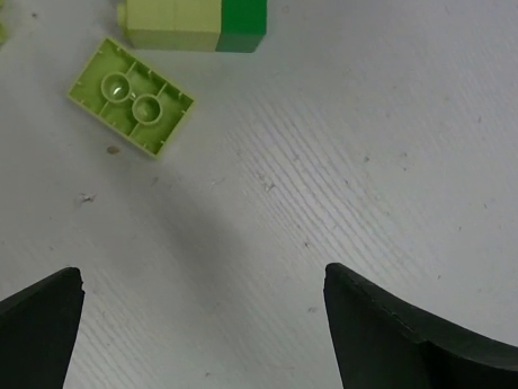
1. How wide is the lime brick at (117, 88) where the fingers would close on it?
Around 3.1 centimetres, I'd say.
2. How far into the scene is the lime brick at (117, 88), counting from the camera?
Around 19.5 centimetres.
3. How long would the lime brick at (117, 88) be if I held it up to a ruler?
I'd put the lime brick at (117, 88) at 4.7 centimetres.
